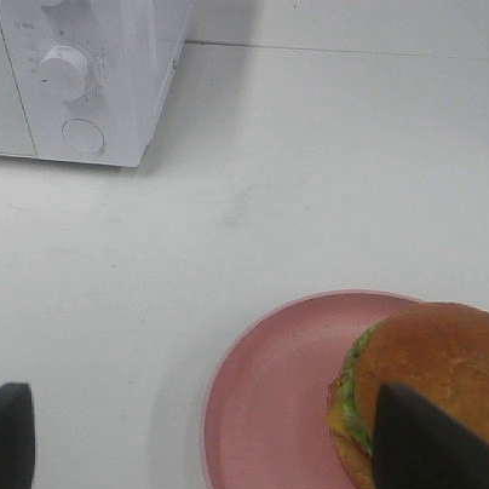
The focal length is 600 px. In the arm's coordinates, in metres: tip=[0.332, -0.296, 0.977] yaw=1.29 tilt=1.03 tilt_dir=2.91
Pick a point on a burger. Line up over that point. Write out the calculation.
Burger: pixel (455, 381)
Spot straight below the gripper: below the image
Offset right in the image ≈ 0.110 m
Offset up in the image ≈ 0.083 m
Image right, in the arm's axes = (cos(yaw), sin(yaw)) = (cos(1.29), sin(1.29)) = (0.277, 0.961)
Image up, in the arm's axes = (-sin(yaw), cos(yaw)) = (-0.961, 0.277)
Move = offset right * image right + offset up * image up = 0.110 * (0.277, 0.961) + 0.083 * (-0.961, 0.277) = (-0.049, 0.129) m
Target = tip + move = (0.332, -0.296) + (-0.049, 0.129) = (0.283, -0.167) m
Length of the move = sqrt((-0.049)^2 + 0.129^2) = 0.138 m
Lined up before moving (within 0.02 m)? 0.138 >= 0.02, so no
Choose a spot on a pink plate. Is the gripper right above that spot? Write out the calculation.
Pink plate: pixel (272, 425)
Spot straight below the gripper: below the image
Offset right in the image ≈ 0.029 m
Offset up in the image ≈ 0.102 m
Image right, in the arm's axes = (cos(yaw), sin(yaw)) = (cos(1.29), sin(1.29)) = (0.277, 0.961)
Image up, in the arm's axes = (-sin(yaw), cos(yaw)) = (-0.961, 0.277)
Move = offset right * image right + offset up * image up = 0.029 * (0.277, 0.961) + 0.102 * (-0.961, 0.277) = (-0.090, 0.056) m
Target = tip + move = (0.332, -0.296) + (-0.090, 0.056) = (0.242, -0.240) m
Length of the move = sqrt((-0.090)^2 + 0.056^2) = 0.106 m
Lined up (within 0.02 m)? 0.106 >= 0.02, so no
